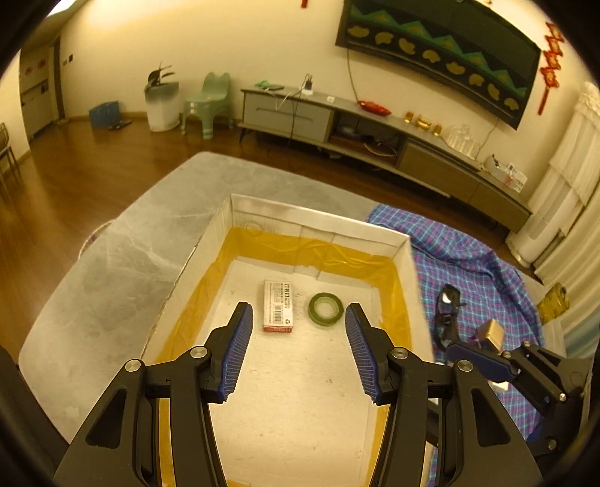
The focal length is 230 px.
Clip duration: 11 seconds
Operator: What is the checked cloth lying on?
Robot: The grey marble-look table
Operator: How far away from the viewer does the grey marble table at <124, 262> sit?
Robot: Roughly 0.301 metres.
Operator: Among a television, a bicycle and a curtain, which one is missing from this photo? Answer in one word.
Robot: Bicycle
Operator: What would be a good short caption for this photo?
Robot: A black two-fingered gripper reaches over an open box holding a small packet and a green ring in a living room.
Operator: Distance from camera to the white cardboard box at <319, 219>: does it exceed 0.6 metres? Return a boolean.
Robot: False
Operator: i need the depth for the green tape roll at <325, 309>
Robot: About 0.304 metres.
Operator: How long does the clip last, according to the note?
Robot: The clip lasts 11 seconds.
